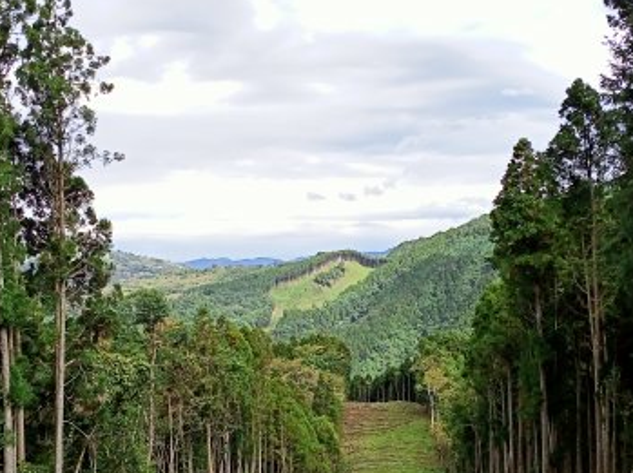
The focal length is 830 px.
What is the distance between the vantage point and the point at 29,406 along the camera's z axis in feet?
80.2

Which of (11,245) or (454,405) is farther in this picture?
(454,405)

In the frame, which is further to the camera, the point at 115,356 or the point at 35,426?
the point at 115,356

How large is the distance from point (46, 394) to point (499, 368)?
21725mm

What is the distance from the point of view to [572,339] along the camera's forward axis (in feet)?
102

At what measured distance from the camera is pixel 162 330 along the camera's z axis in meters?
45.5

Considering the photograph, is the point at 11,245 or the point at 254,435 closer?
the point at 11,245

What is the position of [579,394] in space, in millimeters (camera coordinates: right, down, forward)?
(9795, 5879, 31228)

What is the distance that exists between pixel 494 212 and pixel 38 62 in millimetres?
15784

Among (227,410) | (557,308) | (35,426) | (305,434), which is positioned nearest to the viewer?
(35,426)

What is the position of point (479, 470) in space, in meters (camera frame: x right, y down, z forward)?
(9.83, 14.11, 50.44)

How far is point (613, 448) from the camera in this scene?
30.2m

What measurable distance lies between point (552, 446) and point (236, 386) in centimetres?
2256

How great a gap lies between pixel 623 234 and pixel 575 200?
6.70 metres

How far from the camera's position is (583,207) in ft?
91.6

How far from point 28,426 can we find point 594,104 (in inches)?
815

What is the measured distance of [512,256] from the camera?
28.9 m

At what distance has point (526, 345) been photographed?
31.2m

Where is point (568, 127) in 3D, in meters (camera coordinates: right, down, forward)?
(8.22, -3.56, 27.18)

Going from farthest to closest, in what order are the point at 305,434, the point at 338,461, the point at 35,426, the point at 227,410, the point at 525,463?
the point at 338,461, the point at 305,434, the point at 227,410, the point at 525,463, the point at 35,426

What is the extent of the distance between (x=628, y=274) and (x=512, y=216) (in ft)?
22.6

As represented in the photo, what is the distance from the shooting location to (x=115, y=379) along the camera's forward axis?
31986mm

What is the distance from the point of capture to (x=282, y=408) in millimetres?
58539
